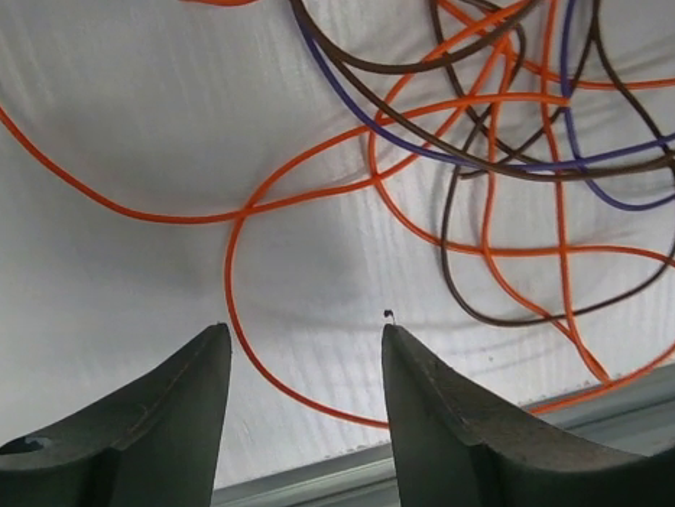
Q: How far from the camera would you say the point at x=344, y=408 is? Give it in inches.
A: 7.1
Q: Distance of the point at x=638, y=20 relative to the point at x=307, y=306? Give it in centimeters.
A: 11.6
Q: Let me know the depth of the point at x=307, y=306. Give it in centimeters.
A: 16.4
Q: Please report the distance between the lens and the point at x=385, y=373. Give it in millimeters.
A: 154
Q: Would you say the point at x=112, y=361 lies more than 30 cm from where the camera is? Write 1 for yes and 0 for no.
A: 0
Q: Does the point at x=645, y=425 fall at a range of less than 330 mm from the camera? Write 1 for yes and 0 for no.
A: 1
